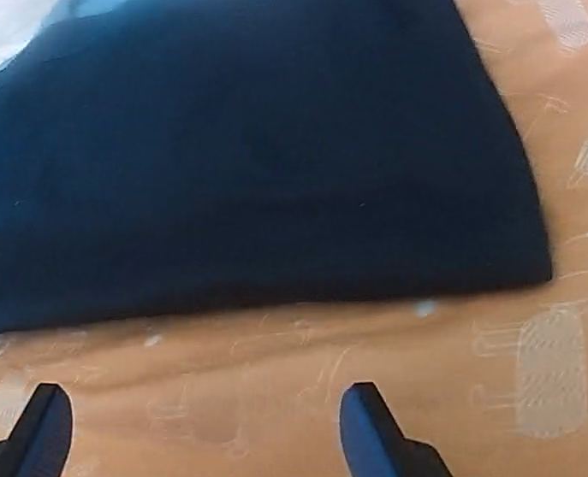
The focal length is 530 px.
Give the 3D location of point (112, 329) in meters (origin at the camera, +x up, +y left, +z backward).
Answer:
(-0.036, 0.072, -0.202)

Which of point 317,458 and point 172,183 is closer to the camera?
point 317,458

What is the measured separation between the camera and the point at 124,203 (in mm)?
219

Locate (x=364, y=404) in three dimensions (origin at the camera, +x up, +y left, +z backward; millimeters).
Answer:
(-33, -15, -102)

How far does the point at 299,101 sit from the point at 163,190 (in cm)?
6.9

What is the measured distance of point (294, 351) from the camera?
0.170 m

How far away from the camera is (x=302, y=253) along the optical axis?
7.14 inches

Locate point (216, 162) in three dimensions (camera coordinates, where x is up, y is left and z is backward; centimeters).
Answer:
(3.1, 3.1, -21.1)

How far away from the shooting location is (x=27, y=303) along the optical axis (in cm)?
21.8

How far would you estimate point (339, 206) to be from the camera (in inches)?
7.34

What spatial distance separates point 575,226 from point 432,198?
50mm

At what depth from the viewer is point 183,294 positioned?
0.625 feet

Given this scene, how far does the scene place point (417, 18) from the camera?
234 mm

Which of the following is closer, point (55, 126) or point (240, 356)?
point (240, 356)

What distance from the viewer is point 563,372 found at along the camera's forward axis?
135mm

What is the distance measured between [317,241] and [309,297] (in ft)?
0.064

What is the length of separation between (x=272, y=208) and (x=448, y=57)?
103 millimetres

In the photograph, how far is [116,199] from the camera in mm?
223

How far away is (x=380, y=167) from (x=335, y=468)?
0.341 ft

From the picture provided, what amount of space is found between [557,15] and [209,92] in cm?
17.2
